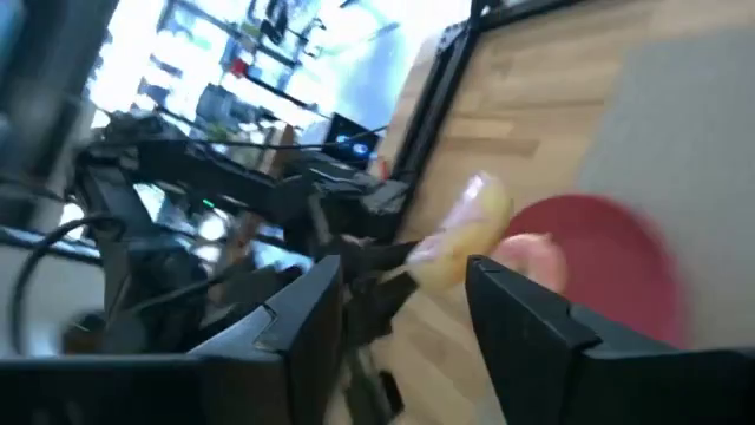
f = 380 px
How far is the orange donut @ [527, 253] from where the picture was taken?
15.1 inches
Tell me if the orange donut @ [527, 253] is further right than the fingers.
yes
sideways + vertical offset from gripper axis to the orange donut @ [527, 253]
right by 5.6 inches; down by 4.6 inches
